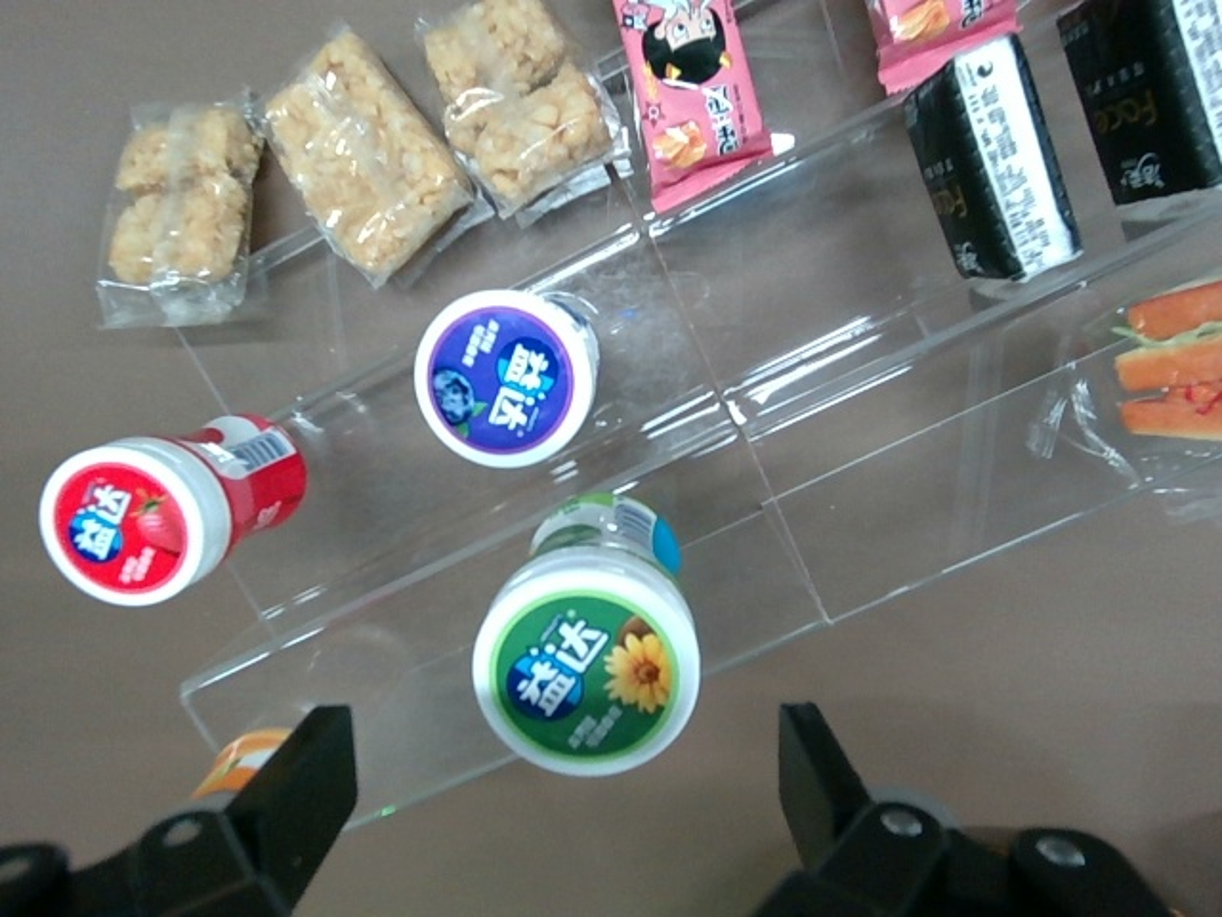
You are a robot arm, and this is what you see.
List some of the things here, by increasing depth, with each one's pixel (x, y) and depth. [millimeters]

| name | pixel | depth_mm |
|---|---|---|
| packaged sandwich | [1175, 365] | 215 |
| black snack package | [976, 128] | 227 |
| black snack package | [1146, 75] | 232 |
| pink snack packet | [699, 113] | 303 |
| packaged sandwich | [524, 113] | 321 |
| packaged sandwich | [375, 178] | 336 |
| packaged sandwich | [176, 234] | 341 |
| clear acrylic display rack | [831, 421] | 386 |

